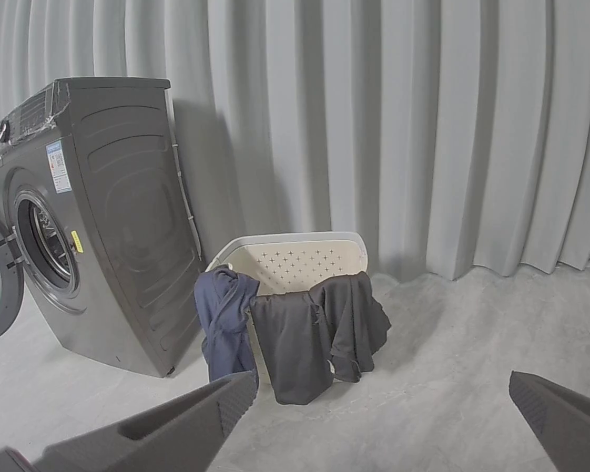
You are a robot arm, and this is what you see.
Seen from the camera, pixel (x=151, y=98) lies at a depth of 0.758 m.
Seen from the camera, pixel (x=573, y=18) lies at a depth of 0.462 m.
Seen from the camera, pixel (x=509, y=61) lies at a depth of 0.650 m.
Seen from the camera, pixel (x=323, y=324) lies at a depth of 0.559 m.
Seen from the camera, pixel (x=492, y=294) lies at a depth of 0.875 m.
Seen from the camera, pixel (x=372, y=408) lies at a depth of 0.608 m.
